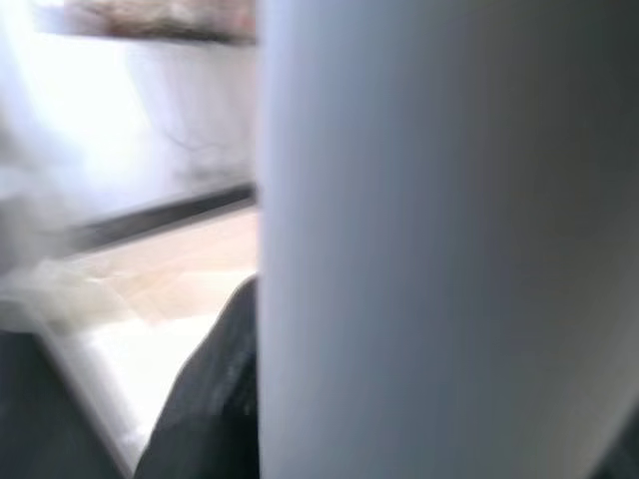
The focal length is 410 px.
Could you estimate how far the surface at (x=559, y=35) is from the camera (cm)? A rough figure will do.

4 centimeters

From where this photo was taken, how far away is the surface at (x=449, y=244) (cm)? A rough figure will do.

5 centimeters

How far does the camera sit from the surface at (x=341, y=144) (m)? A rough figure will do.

0.05 meters

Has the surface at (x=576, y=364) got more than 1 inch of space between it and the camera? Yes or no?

Yes

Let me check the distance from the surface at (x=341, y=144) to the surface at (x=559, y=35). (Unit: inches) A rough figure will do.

1 inch

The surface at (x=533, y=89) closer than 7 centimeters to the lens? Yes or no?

Yes

